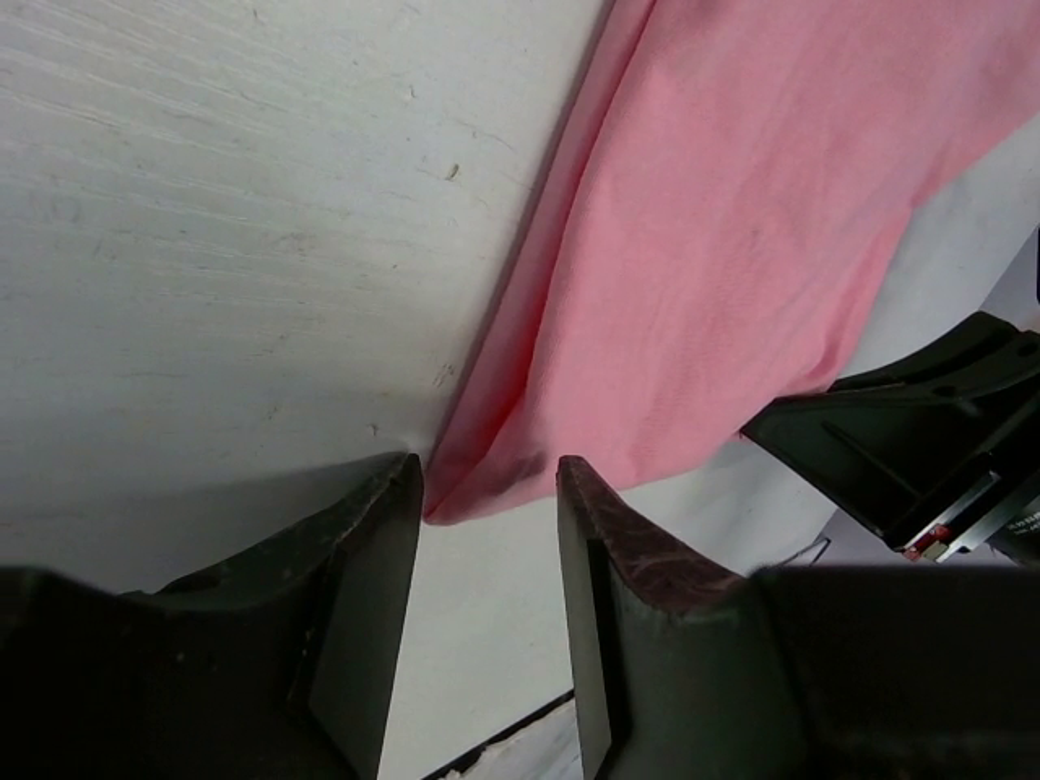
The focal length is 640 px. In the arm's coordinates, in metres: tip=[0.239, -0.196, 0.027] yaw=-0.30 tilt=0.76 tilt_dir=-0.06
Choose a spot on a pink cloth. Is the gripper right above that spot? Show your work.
Pink cloth: at (753, 147)
Where the gripper would land: (455, 442)
Gap right in the image ≈ 0.087 m
Gap up in the image ≈ 0.053 m
Image right, in the arm's axes = (cos(yaw), sin(yaw)) = (cos(-0.30), sin(-0.30)) = (0.955, -0.296)
Image up, in the arm's axes = (-sin(yaw), cos(yaw)) = (0.296, 0.955)
Move = gap right × image right + gap up × image up = 0.087 × (0.955, -0.296) + 0.053 × (0.296, 0.955) = (0.099, 0.025) m
New position = tip + move = (0.239, -0.196) + (0.099, 0.025) = (0.338, -0.171) m
Length of the move = √(0.099² + 0.025²) = 0.102 m
Lined up (within 0.02 m)? 0.102 ≥ 0.02, so no
